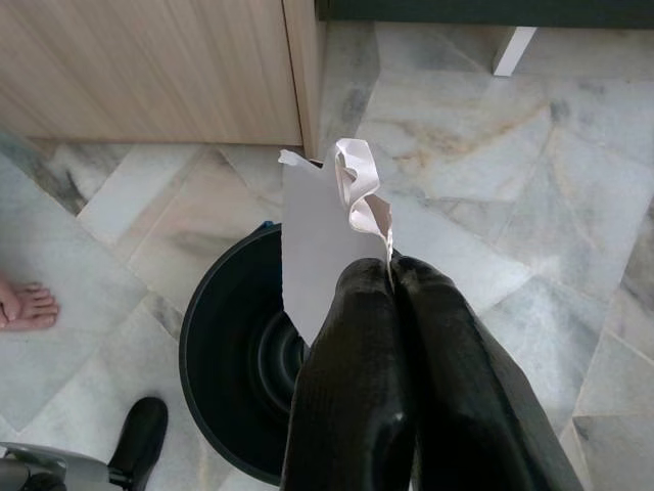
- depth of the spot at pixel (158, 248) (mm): 802
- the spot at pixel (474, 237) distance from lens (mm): 782
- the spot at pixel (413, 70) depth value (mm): 887
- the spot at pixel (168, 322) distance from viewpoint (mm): 756
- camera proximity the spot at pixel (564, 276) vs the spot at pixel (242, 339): spot at pixel (242, 339)
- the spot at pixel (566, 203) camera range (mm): 795
